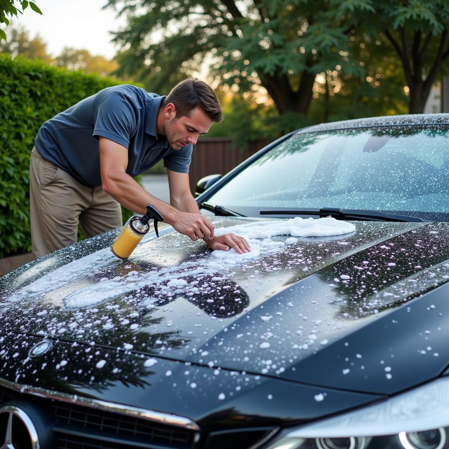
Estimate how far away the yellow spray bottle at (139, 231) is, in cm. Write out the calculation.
Endpoints: (111, 251), (160, 214)
Real span ≈ 25.6 cm
Span in the image = √((160 − 111)² + (251 − 214)²) = 61 px
Focal length ≈ 530 px
Depth = focal length × real span / span in the image = 530 × 25.6 / 61 = 222.4 cm
